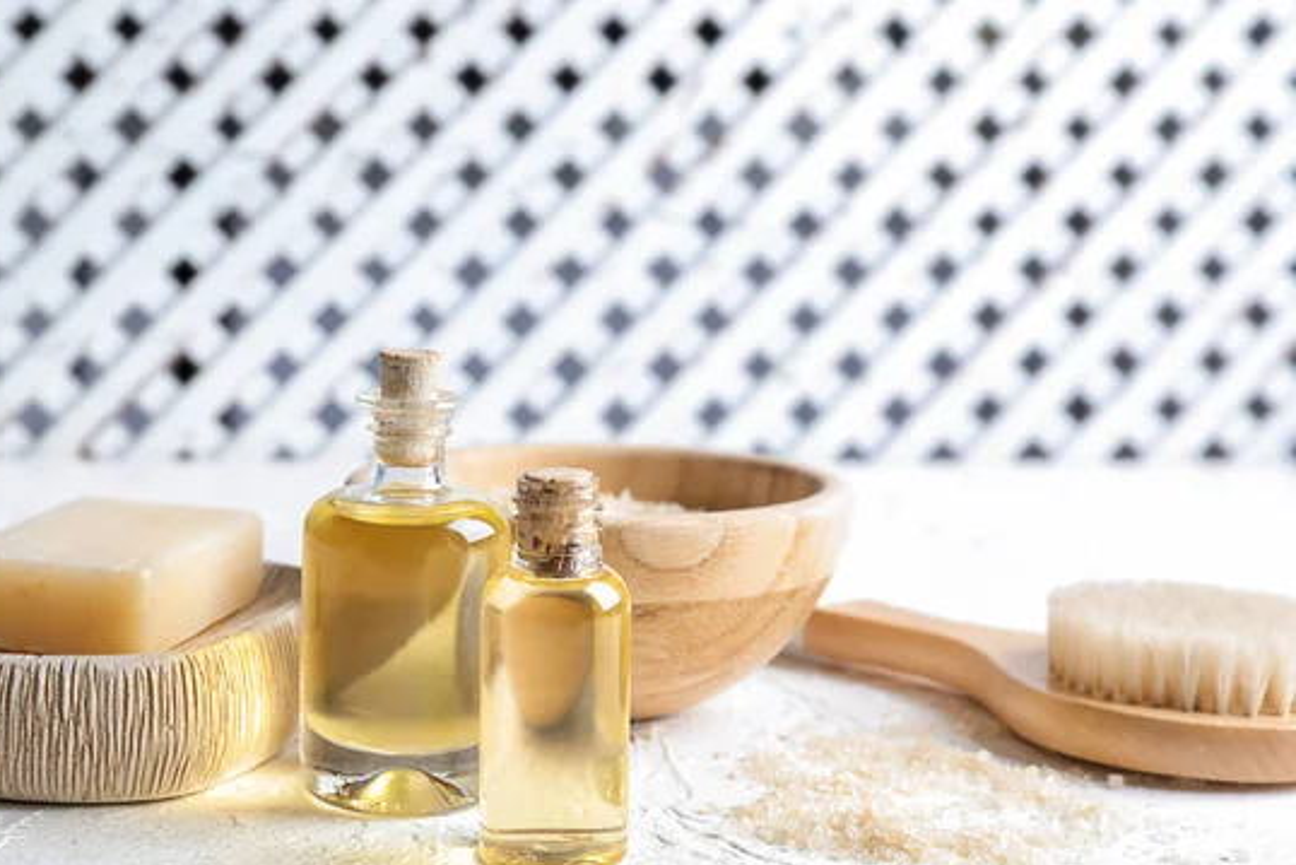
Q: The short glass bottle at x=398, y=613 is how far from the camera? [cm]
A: 77.3 centimeters or so.
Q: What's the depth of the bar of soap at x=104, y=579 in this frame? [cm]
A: About 78.2 centimeters.
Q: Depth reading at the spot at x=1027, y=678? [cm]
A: Around 87.5 centimeters.
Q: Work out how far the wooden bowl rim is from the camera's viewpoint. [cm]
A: 83.9 centimeters, roughly.
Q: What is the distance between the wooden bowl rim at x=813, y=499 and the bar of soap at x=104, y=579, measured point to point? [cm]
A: Approximately 19.5 centimeters.
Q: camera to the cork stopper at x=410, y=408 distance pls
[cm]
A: Roughly 77.1 centimeters.
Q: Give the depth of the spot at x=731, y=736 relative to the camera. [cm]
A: Roughly 87.2 centimeters from the viewpoint.
